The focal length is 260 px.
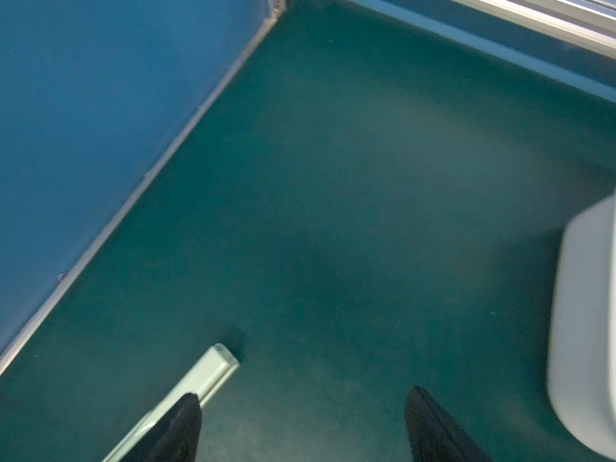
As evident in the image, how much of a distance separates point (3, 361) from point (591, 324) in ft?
1.613

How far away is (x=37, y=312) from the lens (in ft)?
0.789

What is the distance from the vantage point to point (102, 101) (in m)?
0.247

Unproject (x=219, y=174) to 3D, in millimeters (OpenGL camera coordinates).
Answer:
(-101, 60, -295)

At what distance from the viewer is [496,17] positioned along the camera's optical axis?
32.6 cm

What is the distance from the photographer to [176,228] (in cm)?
27.1

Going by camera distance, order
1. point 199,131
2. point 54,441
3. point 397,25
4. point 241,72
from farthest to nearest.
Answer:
1. point 397,25
2. point 241,72
3. point 199,131
4. point 54,441

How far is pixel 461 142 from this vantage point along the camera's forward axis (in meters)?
0.326

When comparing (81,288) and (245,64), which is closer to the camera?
(81,288)

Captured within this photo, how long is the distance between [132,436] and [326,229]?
234mm

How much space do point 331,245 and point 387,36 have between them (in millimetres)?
309

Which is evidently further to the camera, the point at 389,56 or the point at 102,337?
the point at 389,56

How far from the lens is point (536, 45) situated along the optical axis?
13.38 inches

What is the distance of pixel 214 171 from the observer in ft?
0.970

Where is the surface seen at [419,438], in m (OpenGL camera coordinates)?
(0.035, -0.060, -0.079)

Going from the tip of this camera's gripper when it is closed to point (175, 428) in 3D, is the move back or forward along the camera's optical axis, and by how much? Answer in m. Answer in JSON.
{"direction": "back", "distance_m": 0.022}

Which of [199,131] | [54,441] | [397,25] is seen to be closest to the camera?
[54,441]

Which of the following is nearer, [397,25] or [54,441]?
[54,441]

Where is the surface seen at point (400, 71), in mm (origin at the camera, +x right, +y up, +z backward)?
(125, 201, -360)

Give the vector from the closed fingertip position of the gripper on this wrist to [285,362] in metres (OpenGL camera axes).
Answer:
(-0.018, -0.060, -0.139)

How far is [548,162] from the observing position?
1.055 ft

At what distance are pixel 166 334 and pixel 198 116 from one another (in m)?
0.238

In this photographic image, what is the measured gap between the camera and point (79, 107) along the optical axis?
231mm

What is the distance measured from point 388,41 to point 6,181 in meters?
0.451

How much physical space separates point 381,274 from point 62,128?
1.050 feet

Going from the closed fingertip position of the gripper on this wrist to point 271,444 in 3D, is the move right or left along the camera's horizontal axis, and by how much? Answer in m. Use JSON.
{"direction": "left", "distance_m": 0.028}

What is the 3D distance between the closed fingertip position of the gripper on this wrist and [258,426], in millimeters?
165
